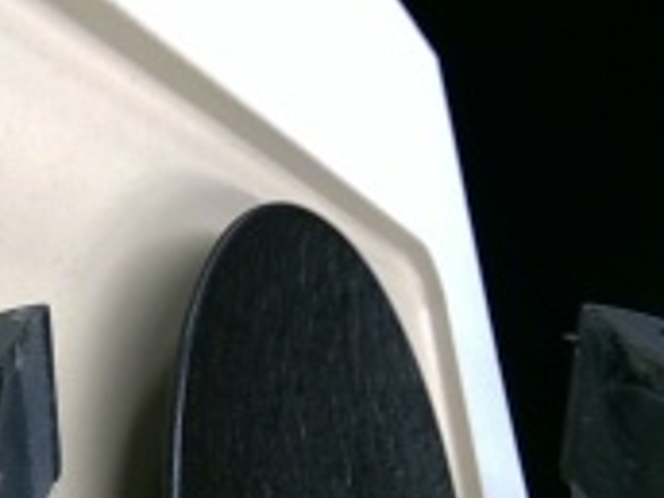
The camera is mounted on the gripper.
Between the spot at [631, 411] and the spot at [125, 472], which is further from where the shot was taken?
The spot at [125, 472]
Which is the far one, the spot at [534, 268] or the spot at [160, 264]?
The spot at [534, 268]
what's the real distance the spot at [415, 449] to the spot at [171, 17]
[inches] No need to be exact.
7 in
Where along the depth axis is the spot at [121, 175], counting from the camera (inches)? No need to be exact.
9 in
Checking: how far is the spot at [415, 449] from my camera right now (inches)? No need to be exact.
13 in
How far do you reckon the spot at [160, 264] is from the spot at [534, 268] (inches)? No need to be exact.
44 in
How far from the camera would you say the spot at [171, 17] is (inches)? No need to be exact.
11 in
